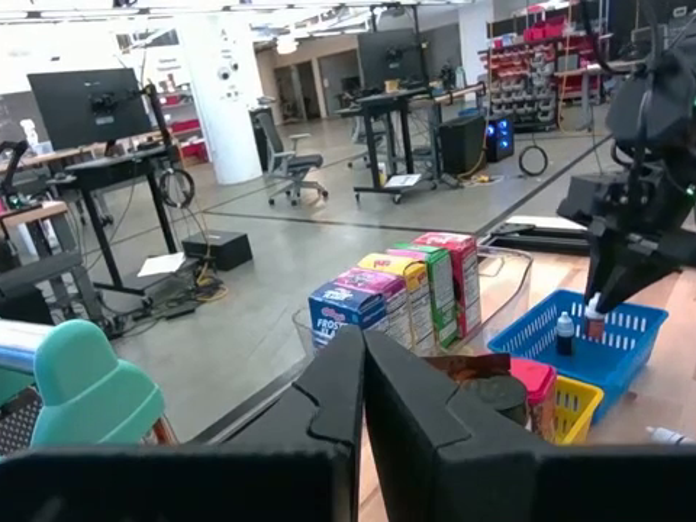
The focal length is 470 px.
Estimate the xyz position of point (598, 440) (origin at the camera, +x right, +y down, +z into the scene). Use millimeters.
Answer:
(208, 150, 401)

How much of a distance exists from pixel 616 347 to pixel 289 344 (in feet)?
5.18

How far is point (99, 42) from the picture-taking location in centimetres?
371.8

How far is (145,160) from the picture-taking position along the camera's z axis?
2.35m

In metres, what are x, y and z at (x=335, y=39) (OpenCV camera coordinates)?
(-0.131, -2.203, 4.688)

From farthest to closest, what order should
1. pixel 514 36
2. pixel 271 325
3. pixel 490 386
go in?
pixel 514 36, pixel 271 325, pixel 490 386

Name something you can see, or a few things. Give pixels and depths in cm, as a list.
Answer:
- small bottle (593, 318): 49.2 cm

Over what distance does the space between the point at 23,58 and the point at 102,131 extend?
87.74 inches

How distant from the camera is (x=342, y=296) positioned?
463 millimetres

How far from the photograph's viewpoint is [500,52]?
4.32 m

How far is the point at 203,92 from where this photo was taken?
4193 mm

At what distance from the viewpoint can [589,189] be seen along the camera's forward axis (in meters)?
0.44

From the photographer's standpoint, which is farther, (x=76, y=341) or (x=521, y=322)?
(x=521, y=322)

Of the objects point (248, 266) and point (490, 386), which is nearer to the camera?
point (490, 386)

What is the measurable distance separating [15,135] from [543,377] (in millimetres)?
4147

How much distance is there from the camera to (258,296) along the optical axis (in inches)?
98.36

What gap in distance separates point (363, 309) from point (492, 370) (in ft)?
0.46

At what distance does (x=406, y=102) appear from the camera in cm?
356.5
